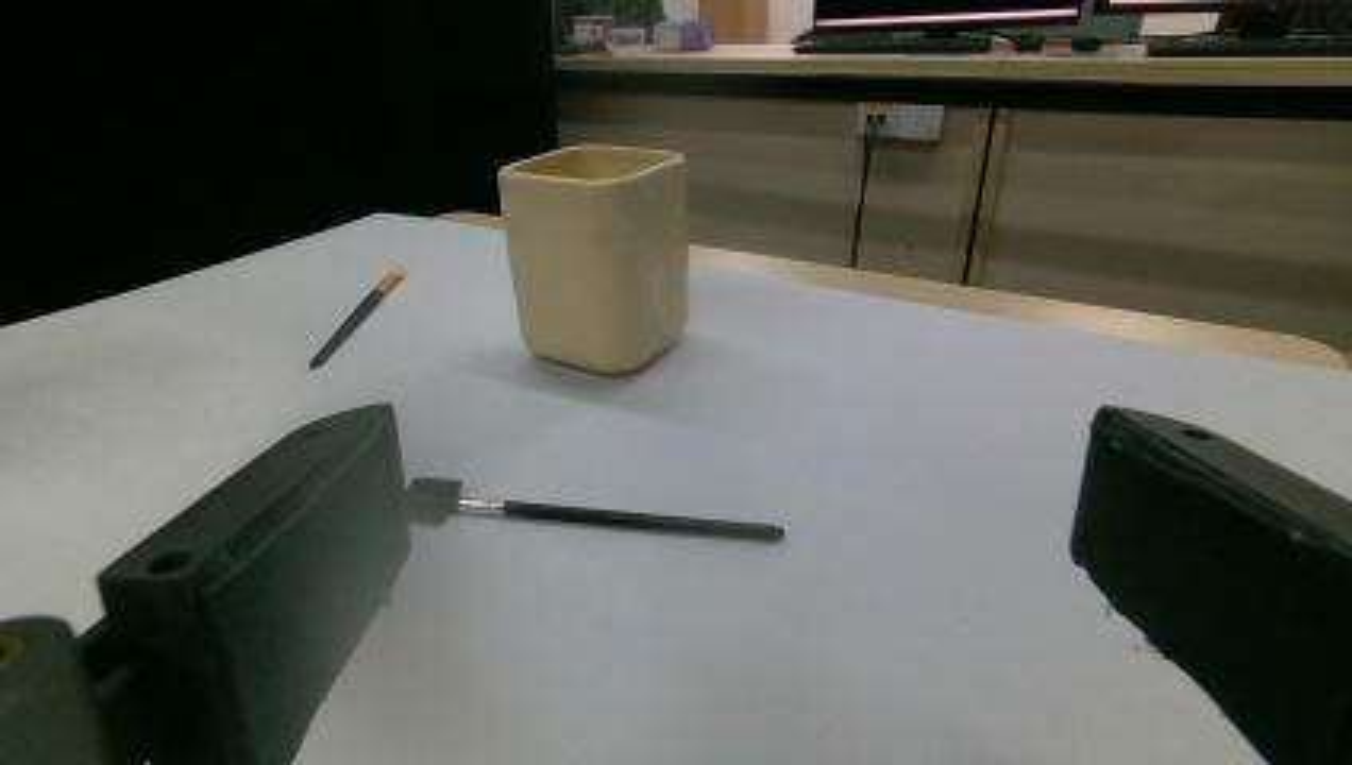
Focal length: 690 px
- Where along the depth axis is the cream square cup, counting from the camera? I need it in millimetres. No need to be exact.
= 350
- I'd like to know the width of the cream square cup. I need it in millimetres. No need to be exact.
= 99
